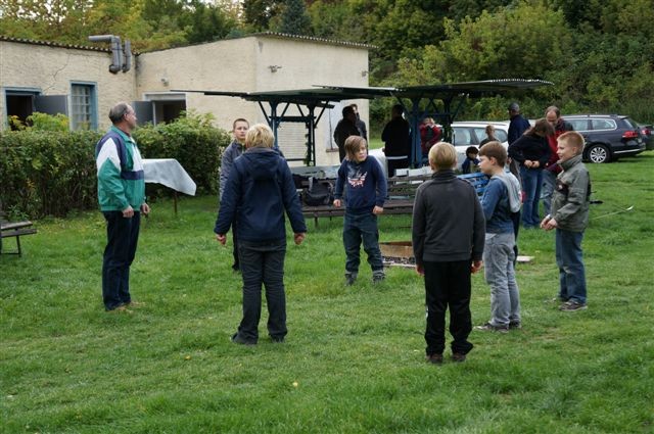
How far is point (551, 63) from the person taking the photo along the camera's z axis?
43.6 m

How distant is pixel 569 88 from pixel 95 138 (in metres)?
31.2

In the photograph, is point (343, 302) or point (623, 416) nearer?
point (623, 416)

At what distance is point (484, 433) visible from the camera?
4.80m

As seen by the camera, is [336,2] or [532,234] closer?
[532,234]

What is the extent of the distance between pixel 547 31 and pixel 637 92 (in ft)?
18.3

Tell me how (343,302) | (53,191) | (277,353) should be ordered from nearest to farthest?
1. (277,353)
2. (343,302)
3. (53,191)

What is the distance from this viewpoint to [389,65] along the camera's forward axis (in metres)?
54.7

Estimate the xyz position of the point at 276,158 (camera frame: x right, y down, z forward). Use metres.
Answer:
(-0.41, -0.47, 7.01)

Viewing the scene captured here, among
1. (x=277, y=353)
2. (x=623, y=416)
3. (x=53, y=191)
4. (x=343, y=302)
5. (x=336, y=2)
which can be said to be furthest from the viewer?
(x=336, y=2)

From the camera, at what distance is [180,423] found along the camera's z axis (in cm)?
508

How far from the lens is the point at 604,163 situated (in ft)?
87.1

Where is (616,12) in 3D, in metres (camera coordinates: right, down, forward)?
(15.42, -10.88, 46.59)

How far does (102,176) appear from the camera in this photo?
8234mm

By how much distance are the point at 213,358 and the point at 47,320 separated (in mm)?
2440

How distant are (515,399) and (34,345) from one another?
13.7 ft

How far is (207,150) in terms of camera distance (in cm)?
1923

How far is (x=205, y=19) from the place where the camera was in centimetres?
5719

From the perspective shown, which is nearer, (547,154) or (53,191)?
(547,154)

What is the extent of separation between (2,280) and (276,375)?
5.32 m

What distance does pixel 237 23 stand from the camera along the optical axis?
62719 millimetres

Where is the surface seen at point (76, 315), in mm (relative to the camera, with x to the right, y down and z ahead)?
(-2436, 953, 8500)

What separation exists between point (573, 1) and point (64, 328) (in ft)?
149
